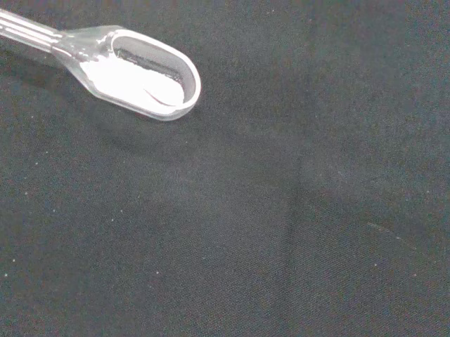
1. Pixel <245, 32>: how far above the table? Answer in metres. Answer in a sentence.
Pixel <245, 32> is 0.000 m above the table.
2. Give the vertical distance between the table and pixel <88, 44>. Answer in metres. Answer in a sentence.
Relative to the table, the height of pixel <88, 44> is 0.022 m.
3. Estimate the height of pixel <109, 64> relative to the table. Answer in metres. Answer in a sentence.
Pixel <109, 64> is 0.016 m above the table.
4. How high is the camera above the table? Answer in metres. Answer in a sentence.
The camera is 0.187 m above the table.
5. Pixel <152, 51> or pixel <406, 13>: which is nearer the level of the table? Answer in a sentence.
Of pixel <152, 51> and pixel <406, 13>, pixel <406, 13> is lower.
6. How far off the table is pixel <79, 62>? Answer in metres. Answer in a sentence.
Pixel <79, 62> is 0.016 m above the table.
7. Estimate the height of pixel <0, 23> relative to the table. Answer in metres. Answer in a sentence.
Pixel <0, 23> is 0.020 m above the table.
